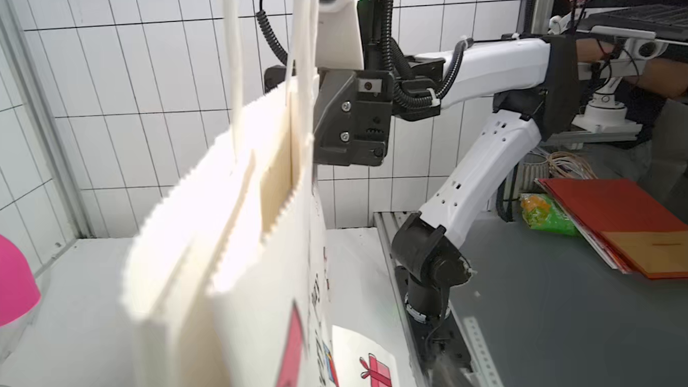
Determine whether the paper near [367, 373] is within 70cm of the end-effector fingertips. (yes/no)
yes

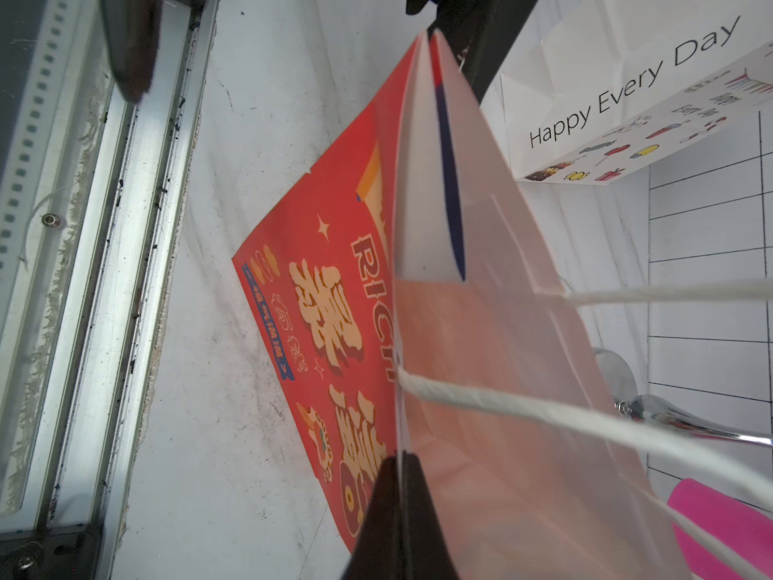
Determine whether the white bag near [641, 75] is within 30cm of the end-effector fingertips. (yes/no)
no

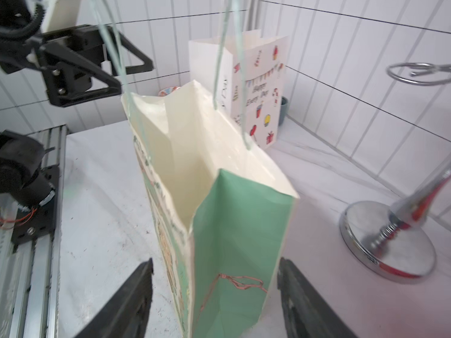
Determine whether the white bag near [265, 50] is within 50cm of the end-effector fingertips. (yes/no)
yes

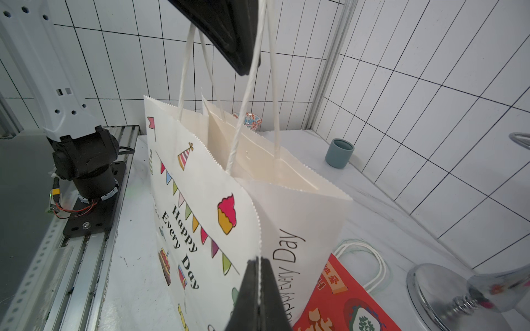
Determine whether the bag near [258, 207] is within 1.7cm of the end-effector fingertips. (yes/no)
no

